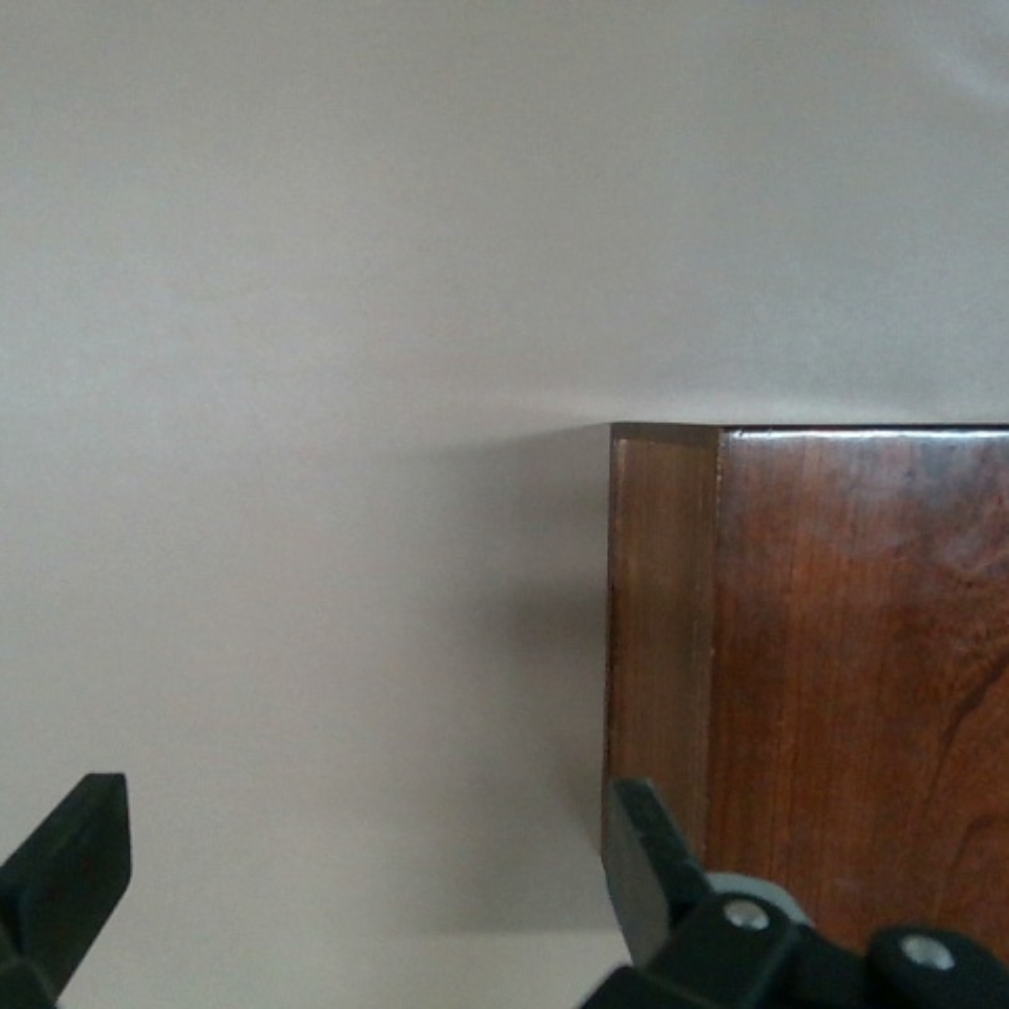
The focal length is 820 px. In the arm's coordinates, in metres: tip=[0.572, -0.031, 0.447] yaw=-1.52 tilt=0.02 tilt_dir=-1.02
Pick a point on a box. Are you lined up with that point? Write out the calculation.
Box: pixel (875, 673)
Where the gripper would land: (397, 548)
Gap right in the image ≈ 0.246 m
Gap up in the image ≈ -0.045 m
Image right, in the arm's axes = (cos(yaw), sin(yaw)) = (cos(-1.52), sin(-1.52)) = (0.051, -0.999)
Image up, in the arm's axes = (-sin(yaw), cos(yaw)) = (0.999, 0.051)
Move = gap right × image right + gap up × image up = 0.246 × (0.051, -0.999) + (-0.045) × (0.999, 0.051) = (-0.032, -0.248) m
Goal = tip + move = (0.572, -0.031) + (-0.032, -0.248) = (0.540, -0.279) m
Length of the move = √((-0.032)² + (-0.248)²) = 0.250 m
Lined up (within 0.02 m)? 0.250 ≥ 0.02, so no
